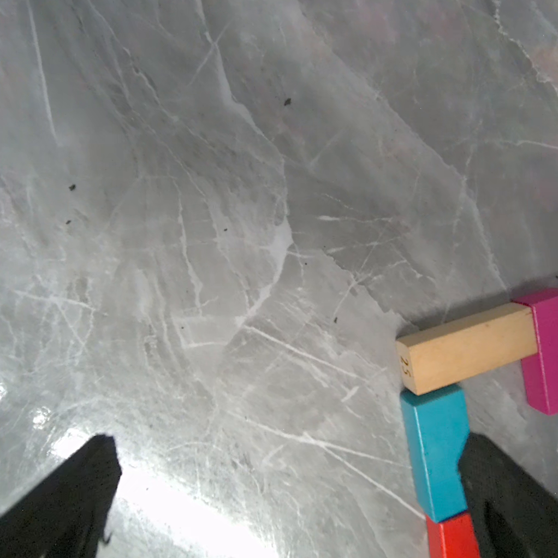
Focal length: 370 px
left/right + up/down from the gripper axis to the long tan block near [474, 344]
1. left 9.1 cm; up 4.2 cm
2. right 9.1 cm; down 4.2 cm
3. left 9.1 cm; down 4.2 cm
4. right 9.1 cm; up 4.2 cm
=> 2
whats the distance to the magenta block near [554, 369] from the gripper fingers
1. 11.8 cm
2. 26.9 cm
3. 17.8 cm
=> 3
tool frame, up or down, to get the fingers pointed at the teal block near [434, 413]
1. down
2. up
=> 1
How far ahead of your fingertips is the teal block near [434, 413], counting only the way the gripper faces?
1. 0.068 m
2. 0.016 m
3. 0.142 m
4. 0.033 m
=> 1
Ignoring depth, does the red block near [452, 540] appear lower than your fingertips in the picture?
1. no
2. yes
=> 2
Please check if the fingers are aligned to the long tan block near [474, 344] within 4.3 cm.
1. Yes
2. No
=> 2
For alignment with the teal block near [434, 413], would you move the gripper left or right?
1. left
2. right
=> 2
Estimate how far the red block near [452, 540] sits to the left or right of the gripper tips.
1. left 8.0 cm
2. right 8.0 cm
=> 2
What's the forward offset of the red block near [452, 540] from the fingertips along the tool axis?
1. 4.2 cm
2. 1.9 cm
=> 1
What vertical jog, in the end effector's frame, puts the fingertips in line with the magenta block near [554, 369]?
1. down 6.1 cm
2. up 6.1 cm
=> 1
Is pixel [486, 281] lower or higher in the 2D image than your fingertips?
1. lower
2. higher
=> 2
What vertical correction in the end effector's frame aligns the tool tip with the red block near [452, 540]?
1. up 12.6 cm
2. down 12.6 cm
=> 2
